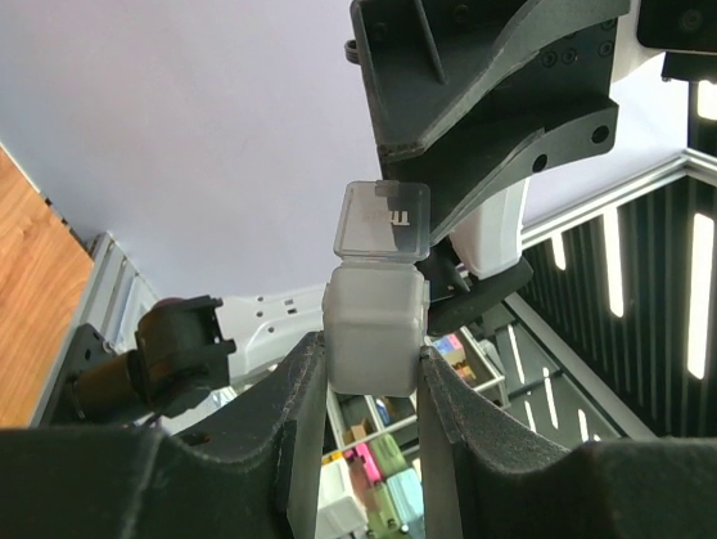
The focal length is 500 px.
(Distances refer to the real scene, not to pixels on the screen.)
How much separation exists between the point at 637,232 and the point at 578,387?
1567mm

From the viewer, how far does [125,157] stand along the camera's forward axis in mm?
673

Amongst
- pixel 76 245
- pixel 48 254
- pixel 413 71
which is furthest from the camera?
pixel 76 245

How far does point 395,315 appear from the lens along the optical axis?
0.415ft

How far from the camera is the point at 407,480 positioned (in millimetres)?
4033

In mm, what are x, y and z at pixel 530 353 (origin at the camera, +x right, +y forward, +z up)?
(1532, 4402, -746)

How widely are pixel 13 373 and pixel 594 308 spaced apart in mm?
4190

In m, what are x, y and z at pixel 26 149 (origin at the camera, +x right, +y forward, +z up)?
(-0.414, 0.638, 0.149)

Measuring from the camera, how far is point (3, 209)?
498mm

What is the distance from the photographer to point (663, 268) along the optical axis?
3.055 meters

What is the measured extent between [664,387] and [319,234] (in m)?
3.601

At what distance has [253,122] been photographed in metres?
0.691

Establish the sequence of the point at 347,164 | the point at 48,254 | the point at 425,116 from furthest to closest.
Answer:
the point at 347,164 → the point at 48,254 → the point at 425,116

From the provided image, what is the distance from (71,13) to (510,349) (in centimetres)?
434.9

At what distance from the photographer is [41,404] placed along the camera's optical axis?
0.422 meters

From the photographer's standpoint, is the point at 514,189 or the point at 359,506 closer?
the point at 514,189

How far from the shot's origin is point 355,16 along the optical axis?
0.175 meters

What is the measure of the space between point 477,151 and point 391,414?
4.504 m

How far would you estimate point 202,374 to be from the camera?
428 millimetres

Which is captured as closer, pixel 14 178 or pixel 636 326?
pixel 14 178

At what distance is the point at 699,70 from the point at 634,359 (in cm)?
406.7

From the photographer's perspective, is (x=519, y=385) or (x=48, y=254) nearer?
(x=48, y=254)

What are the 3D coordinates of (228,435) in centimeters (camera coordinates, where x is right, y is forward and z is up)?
(-2.0, 7.5, -2.5)
